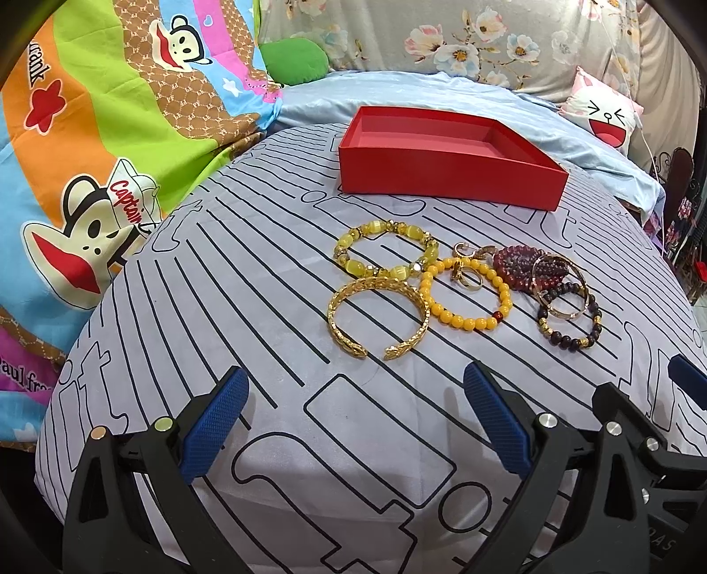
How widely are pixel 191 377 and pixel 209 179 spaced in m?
0.30

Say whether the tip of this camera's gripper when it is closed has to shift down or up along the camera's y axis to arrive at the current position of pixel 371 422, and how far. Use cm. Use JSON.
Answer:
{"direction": "down", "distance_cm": 3.0}

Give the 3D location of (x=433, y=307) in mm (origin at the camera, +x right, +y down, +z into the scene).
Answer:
(49, 12, 160)

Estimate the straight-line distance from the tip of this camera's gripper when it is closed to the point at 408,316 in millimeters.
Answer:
48

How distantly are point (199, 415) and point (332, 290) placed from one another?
0.12m

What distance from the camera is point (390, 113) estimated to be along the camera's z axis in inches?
15.08

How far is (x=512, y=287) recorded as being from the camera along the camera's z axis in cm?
17.0

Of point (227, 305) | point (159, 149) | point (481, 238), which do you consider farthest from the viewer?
point (159, 149)

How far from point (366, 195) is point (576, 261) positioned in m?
0.21

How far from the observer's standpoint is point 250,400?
0.417ft

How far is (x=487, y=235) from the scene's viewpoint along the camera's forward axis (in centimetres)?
21.1

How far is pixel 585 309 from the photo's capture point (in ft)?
0.49

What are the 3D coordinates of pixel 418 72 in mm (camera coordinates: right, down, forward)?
(310, -1022, 966)

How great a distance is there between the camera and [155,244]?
0.22 meters

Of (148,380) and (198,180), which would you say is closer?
(148,380)

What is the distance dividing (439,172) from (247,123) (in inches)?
15.77

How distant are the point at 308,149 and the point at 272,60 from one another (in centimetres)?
86.6

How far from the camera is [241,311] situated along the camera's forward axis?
0.550ft

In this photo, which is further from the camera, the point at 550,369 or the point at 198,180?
the point at 198,180

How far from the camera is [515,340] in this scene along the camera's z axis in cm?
14.3

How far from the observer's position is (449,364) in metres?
0.14

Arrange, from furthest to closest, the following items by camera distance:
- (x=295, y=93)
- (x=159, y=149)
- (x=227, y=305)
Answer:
(x=295, y=93)
(x=159, y=149)
(x=227, y=305)

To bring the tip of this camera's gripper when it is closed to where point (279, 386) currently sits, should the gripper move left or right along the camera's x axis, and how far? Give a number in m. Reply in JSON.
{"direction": "left", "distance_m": 0.039}

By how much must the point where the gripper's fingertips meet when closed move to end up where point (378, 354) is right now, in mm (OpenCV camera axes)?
(14, 2, 14)

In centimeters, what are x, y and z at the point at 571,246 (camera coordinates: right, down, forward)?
(21.1, -3.9, 19.9)

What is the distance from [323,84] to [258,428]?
105.4 centimetres

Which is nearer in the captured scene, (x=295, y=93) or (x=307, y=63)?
(x=295, y=93)
